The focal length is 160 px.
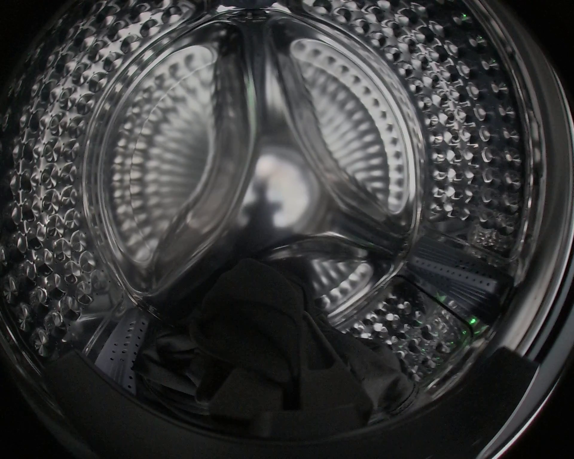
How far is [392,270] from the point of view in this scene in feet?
0.75

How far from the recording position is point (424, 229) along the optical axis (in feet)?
0.69

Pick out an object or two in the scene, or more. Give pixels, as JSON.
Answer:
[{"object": "drum", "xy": [478, 119]}]

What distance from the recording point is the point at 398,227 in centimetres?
21.7

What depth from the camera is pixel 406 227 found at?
0.724ft
